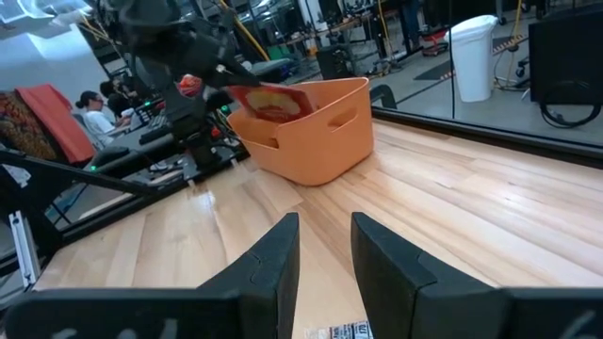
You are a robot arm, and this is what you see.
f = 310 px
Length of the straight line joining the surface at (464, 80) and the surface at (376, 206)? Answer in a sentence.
That's roughly 102.9 inches.

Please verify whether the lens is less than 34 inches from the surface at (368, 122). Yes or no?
yes

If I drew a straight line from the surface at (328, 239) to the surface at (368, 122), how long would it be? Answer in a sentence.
It's about 8.8 inches.

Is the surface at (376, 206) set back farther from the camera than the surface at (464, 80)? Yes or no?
no

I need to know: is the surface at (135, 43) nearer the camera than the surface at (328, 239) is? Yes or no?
no

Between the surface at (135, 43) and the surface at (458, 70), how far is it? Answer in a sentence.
I get 106.6 inches.

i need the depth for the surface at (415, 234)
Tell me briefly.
Close to 12.8 inches.

